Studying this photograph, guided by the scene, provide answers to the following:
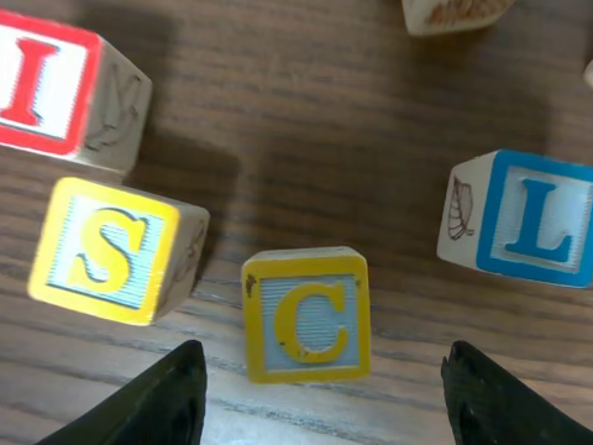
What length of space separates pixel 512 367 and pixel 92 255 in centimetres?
12.6

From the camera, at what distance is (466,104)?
0.405ft

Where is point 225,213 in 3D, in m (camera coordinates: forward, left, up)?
(0.126, 0.022, 0.003)

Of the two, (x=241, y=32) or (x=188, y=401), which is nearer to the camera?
(x=188, y=401)

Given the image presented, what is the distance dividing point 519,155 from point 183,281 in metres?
0.093

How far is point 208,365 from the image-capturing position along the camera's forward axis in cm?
12.6

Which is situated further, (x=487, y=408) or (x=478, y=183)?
(x=478, y=183)

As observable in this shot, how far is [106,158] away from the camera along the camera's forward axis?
11.0 centimetres

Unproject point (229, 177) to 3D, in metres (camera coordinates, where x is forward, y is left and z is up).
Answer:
(0.126, 0.021, 0.014)

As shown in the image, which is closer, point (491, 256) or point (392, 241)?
point (491, 256)

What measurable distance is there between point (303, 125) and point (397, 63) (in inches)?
1.40

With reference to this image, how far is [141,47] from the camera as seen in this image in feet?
0.415

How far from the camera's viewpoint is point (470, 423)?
8.0 cm

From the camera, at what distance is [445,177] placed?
124 mm

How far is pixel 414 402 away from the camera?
0.125m

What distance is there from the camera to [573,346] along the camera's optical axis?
12.3cm

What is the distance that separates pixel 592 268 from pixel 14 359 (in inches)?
6.53

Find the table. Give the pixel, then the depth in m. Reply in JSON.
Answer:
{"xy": [320, 136], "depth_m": 0.125}
